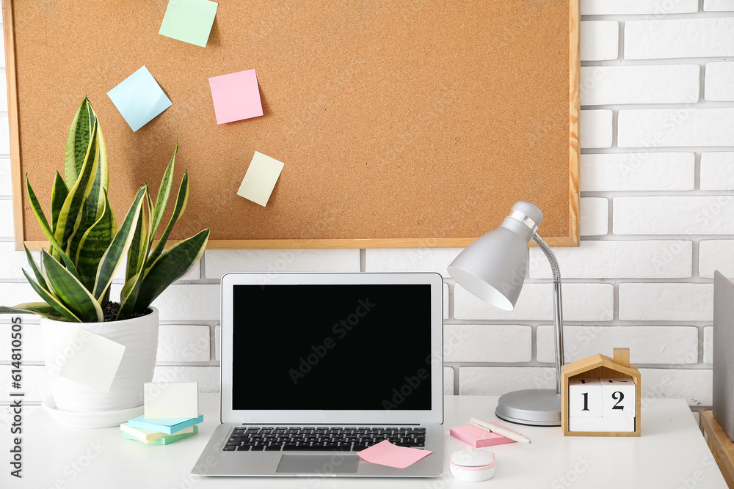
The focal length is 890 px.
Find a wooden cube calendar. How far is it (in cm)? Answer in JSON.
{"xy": [601, 396], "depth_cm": 126.5}
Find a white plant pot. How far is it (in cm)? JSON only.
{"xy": [124, 376], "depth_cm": 133.8}
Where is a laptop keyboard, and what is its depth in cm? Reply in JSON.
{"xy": [322, 438], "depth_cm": 125.8}
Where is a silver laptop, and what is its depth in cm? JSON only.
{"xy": [328, 374], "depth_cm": 131.4}
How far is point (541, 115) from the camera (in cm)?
145.8
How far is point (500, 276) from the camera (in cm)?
120.0
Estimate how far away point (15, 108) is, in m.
1.520
